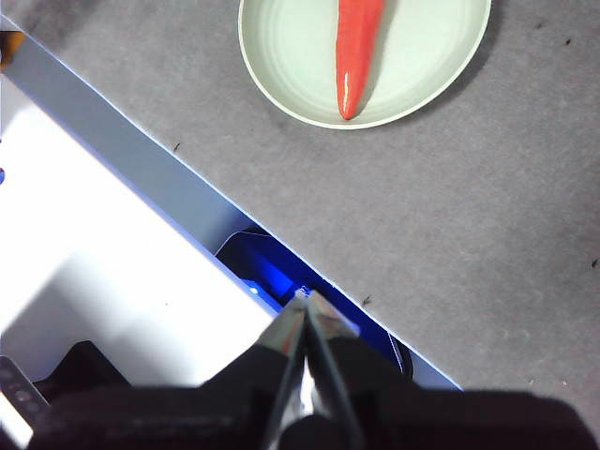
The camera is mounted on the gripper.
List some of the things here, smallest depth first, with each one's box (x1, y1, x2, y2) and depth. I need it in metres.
black plastic object: [0, 356, 49, 427]; 0.280 m
red chili pepper: [337, 0, 384, 120]; 0.323 m
light green plate: [238, 0, 491, 129]; 0.373 m
black plastic object: [34, 340, 129, 403]; 0.373 m

